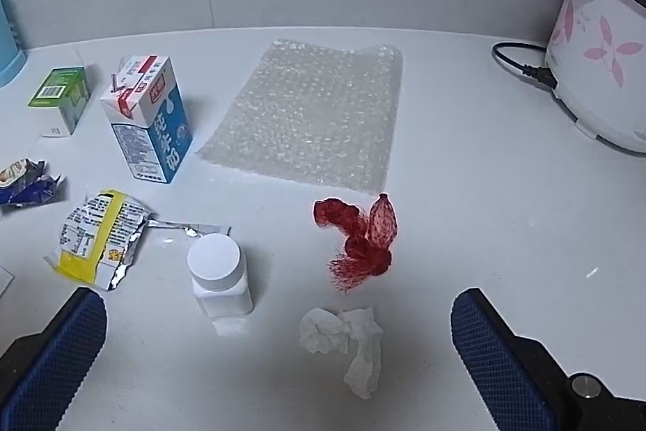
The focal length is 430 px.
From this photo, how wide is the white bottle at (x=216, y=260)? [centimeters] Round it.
That'd be about 4 centimeters.
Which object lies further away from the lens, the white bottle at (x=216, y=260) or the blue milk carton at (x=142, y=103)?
The blue milk carton is farther.
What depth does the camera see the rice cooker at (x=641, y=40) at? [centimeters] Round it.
The rice cooker at (x=641, y=40) sits about 31 centimeters away.
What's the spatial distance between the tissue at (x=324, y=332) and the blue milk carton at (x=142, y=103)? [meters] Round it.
That's roughly 0.23 meters.
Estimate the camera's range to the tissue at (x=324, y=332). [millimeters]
Approximately 290 millimeters.
